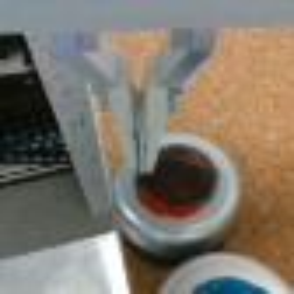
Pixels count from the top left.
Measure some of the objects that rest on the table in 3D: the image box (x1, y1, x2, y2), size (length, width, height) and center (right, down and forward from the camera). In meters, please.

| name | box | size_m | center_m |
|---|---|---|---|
| white round container | [112, 133, 238, 259] | [0.064, 0.059, 0.040] | [0.017, 0.032, 0.200] |

